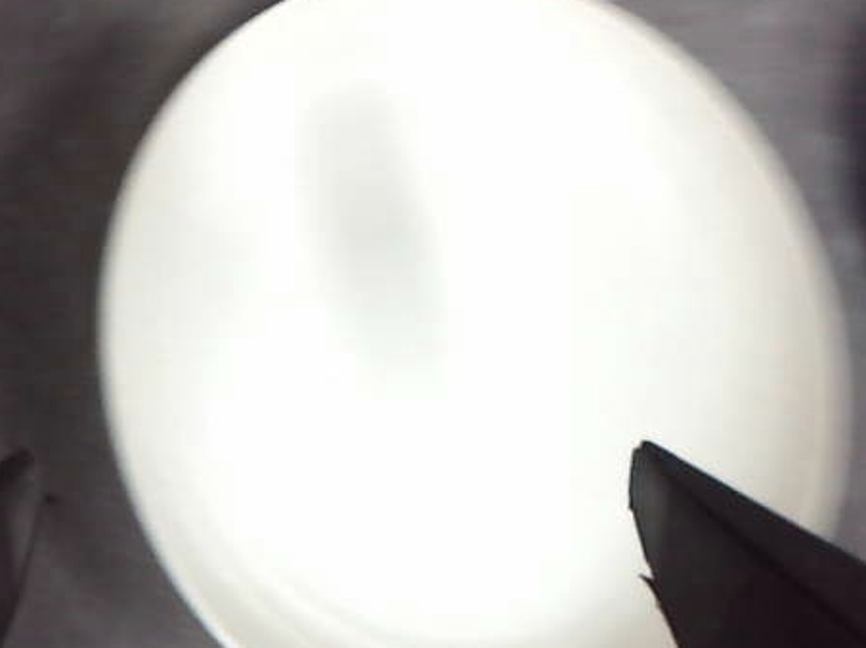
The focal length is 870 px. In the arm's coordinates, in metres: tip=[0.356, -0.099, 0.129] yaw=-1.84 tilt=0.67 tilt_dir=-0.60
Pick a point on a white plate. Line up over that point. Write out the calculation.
White plate: pixel (454, 241)
Spot straight below the gripper: (248, 484)
Offset right in the picture ≈ 0.057 m
Offset up in the picture ≈ 0.067 m
Picture right, in the arm's axes = (cos(yaw), sin(yaw)) = (cos(-1.84), sin(-1.84)) = (-0.266, -0.964)
Picture up, in the arm's axes = (-sin(yaw), cos(yaw)) = (0.964, -0.266)
Move = offset right * picture right + offset up * picture up = 0.057 * (-0.266, -0.964) + 0.067 * (0.964, -0.266) = (0.049, -0.073) m
Target = tip + move = (0.356, -0.099) + (0.049, -0.073) = (0.405, -0.172) m
Length of the move = sqrt(0.049^2 + (-0.073)^2) = 0.088 m
Lined up before moving (within 0.02 m)? 0.088 >= 0.02, so no
